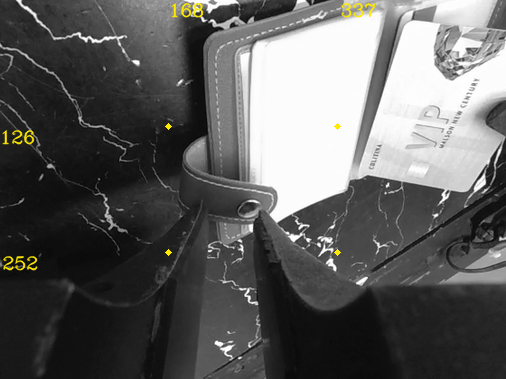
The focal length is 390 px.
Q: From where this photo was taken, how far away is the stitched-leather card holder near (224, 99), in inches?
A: 5.3 inches
